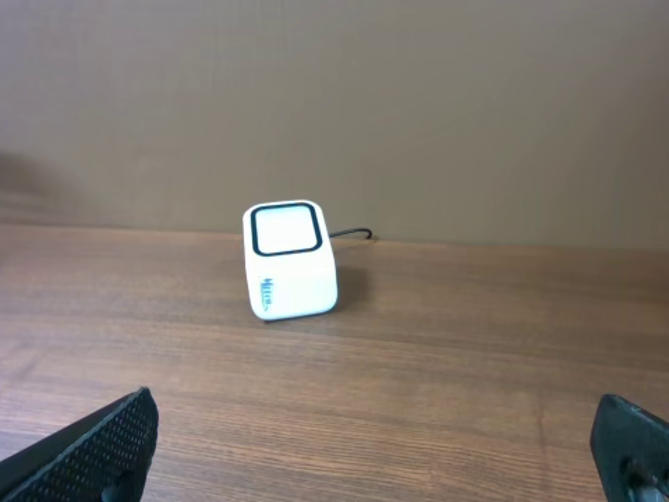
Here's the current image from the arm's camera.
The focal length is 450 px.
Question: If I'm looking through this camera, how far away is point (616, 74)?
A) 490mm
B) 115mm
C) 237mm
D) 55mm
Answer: A

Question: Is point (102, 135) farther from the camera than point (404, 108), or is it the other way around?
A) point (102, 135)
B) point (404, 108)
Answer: A

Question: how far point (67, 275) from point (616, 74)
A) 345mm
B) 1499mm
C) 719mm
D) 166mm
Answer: C

